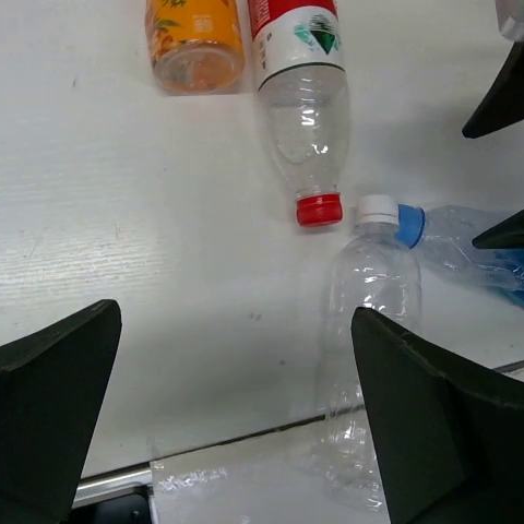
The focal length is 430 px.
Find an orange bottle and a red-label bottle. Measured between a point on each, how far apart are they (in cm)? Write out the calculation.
Orange bottle: pixel (194, 42), depth ≈ 26.3 cm
Red-label bottle: pixel (299, 98), depth ≈ 28.1 cm
Gap across the image ≈ 7.3 cm
Depth gap = 28.1 - 26.3 = 1.8 cm
Total distance = √(gap across the image² + depth gap²) = √(7.3² + 1.8²) = 7.5 cm
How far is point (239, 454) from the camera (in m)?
0.30
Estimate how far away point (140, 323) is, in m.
0.30
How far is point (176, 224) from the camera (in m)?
0.31
